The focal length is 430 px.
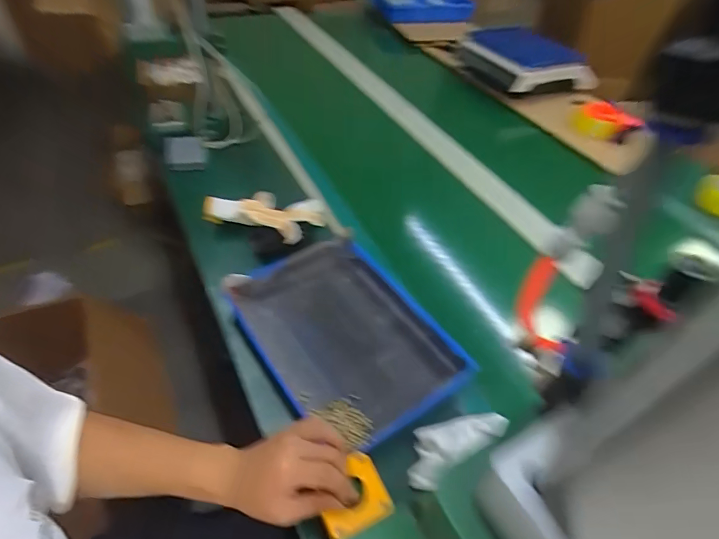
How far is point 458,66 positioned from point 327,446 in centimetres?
131.5

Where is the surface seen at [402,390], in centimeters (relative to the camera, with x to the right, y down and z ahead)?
(6.0, 17.0, 60.5)

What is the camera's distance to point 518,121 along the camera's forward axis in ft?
4.381

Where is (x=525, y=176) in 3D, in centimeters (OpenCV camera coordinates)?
(59.2, -33.0, 152.8)

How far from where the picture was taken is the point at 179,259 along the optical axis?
6.557 feet

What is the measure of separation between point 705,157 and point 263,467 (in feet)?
1.435

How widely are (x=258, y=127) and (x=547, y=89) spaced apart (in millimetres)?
888

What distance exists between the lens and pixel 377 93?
3.943 ft

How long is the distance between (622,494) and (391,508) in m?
0.363

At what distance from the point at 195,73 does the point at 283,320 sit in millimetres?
704

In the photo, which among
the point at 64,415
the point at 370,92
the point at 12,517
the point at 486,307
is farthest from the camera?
the point at 486,307

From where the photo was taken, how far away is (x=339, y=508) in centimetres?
42.6

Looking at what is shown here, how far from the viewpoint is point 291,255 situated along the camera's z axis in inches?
27.73

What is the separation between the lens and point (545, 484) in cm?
15.1

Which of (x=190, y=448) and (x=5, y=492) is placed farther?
(x=190, y=448)

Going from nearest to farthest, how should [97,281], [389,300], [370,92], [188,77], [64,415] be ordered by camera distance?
1. [64,415]
2. [389,300]
3. [188,77]
4. [370,92]
5. [97,281]

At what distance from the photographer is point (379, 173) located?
162.5cm

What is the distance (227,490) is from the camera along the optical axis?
43.9cm

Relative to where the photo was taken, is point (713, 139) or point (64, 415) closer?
point (713, 139)

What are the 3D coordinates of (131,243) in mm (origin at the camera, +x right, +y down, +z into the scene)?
(-1112, -125, 2093)

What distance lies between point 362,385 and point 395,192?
3.943ft

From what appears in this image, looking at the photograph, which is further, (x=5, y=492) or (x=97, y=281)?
(x=97, y=281)

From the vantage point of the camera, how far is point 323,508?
1.390 ft
